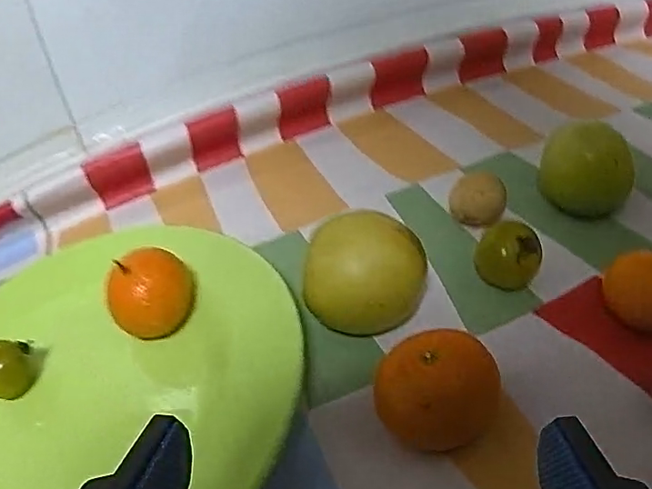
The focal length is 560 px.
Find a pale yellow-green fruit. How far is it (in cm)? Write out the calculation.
Location: (363, 271)
Edge pixels: (359, 336), (370, 210)
Size in pixels = √((370 - 359)² + (336 - 210)²) = 126 px
Physical size ≈ 5.0 cm
Distance from the camera = focal length · physical size / size in pixels = 560 · 5.0 / 126 = 22.2 cm
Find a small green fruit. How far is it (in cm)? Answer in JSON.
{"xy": [7, 368], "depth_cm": 21.8}
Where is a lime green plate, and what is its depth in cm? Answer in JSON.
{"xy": [71, 460], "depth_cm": 19.8}
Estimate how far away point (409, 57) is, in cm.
38.6
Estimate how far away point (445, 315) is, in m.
0.235
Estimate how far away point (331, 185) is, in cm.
33.0
